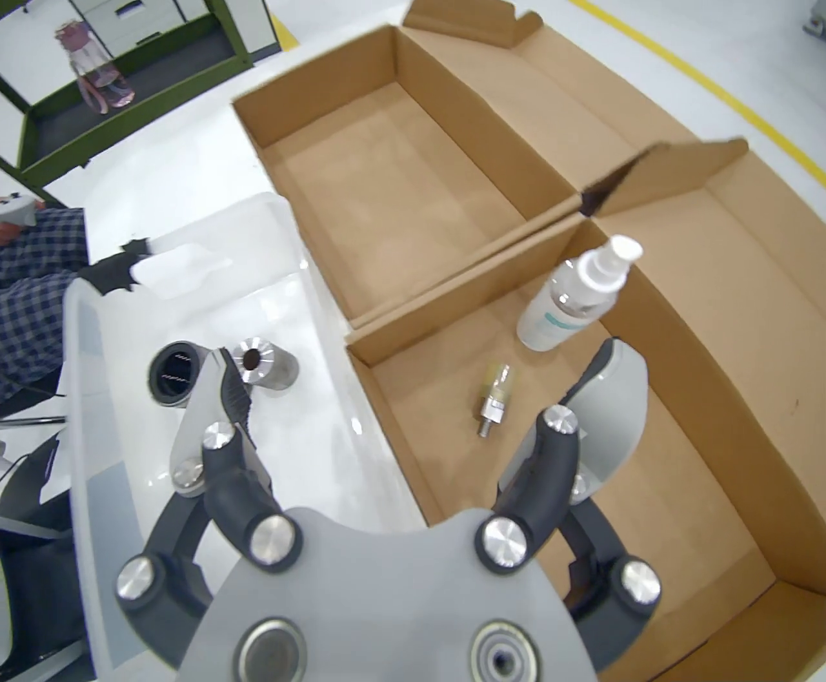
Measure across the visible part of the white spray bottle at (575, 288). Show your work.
Physical size ≈ 4.0 cm
Edge pixels: (555, 268), (602, 316)
Size in the image = √((602 - 555)² + (316 - 268)²) = 67 px
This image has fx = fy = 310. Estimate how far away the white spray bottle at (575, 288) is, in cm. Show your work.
Distance = focal length · physical size / size in the image = 310 · 4.0 / 67 = 18.5 cm
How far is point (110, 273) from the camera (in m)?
0.247
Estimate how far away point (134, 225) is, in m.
0.390
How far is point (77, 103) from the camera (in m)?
0.850
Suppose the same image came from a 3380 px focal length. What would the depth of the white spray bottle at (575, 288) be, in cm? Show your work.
Distance = focal length · physical size / size in the image = 3380 · 4.0 / 67 = 201.8 cm
